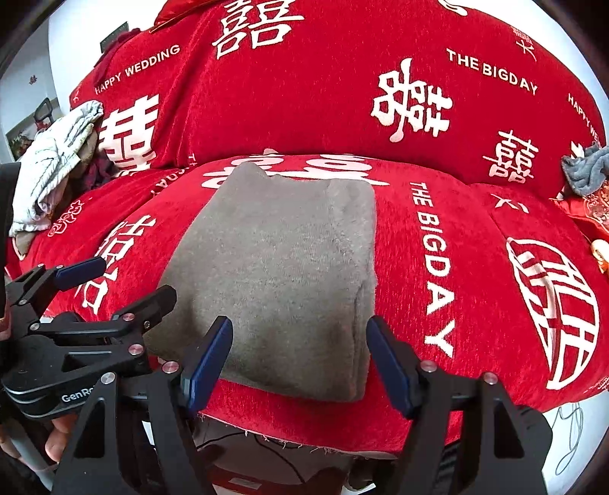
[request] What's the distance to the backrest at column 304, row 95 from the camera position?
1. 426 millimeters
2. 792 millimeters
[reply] 1.
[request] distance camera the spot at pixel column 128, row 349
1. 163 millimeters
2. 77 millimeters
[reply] 2.
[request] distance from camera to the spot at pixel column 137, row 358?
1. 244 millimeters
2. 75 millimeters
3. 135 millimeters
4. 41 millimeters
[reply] 2.
